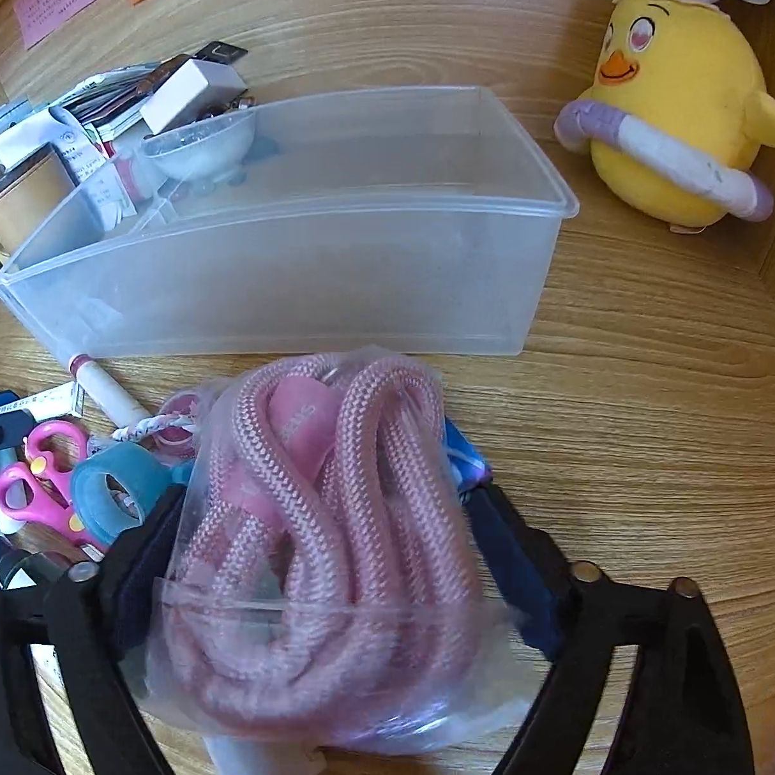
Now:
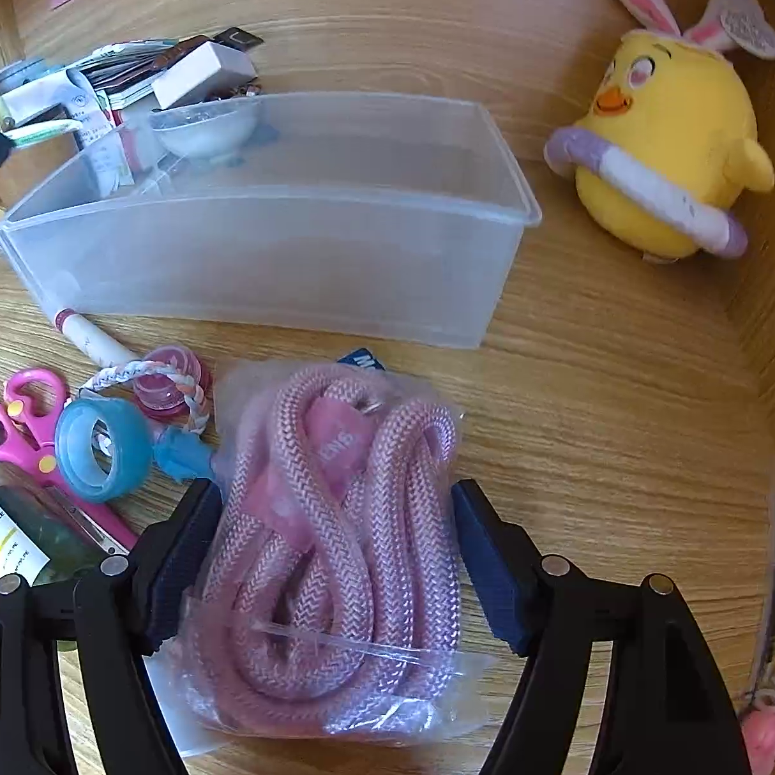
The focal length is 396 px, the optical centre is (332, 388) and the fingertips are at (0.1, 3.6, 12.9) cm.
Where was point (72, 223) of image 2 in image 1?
[73, 268]
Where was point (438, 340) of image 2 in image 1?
[478, 349]
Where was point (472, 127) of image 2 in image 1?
[479, 113]
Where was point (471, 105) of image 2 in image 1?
[473, 89]
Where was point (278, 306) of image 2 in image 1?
[300, 331]
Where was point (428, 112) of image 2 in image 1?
[429, 102]
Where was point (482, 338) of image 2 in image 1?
[526, 341]
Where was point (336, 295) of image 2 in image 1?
[365, 309]
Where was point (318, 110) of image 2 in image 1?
[316, 112]
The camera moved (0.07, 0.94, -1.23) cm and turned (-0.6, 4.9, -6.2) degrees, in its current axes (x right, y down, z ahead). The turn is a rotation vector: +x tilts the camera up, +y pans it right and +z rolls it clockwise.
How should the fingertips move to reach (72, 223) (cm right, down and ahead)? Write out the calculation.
Match in image 1: (73, 268)
Lens distortion: too large to triangulate
Depth by eye ≈ 13.8 cm
Right of the camera ≈ -11.7 cm
Down from the camera ≈ -7.4 cm
From the fingertips = (right, down, depth) - fingertips = (-11.7, -7.4, 13.8) - (0.1, 3.6, 12.9) = (-11.8, -11.0, 0.9) cm
Is that point where the fingertips would close? no
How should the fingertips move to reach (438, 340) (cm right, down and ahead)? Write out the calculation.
Match in image 1: (478, 349)
Lens distortion: small
With the camera's turn undone = (478, 349) rotated by (0.6, -4.9, 6.2) degrees = (444, 360)
Parallax in y = 360 - 340 = 20 px
Pixels from centre = 360 - 388 = -28 px
Depth = (focal length · move down - pixels from centre · move ahead) / parallax = (396 · 0.94 - (-28) · (-1.23)) / 20 = (372.24 - 34.44) / 20 = 337.8 / 20 = 16.9 cm
Right of the camera ≈ 4.7 cm
Down from the camera ≈ -2.1 cm
From the fingertips = (right, down, depth) - fingertips = (4.7, -2.1, 16.9) - (0.1, 3.6, 12.9) = (4.6, -5.7, 4.0) cm
Is that point where the fingertips would close? no
